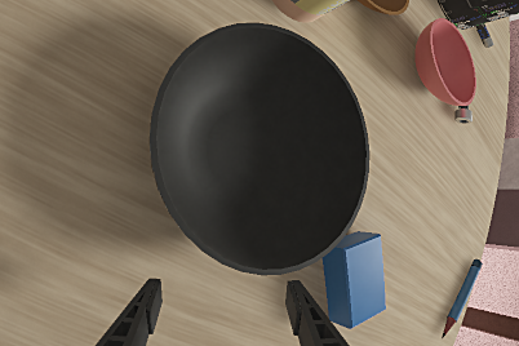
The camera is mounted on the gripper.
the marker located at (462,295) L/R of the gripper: right
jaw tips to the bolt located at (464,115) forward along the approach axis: 17.3 cm
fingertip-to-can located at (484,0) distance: 38.0 cm
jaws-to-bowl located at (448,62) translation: right 22.3 cm, up 13.7 cm, forward 18.3 cm
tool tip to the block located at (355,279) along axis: 5.7 cm
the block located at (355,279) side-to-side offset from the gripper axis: right 8.6 cm
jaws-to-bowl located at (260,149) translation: right 2.1 cm, up 5.5 cm, forward 7.2 cm
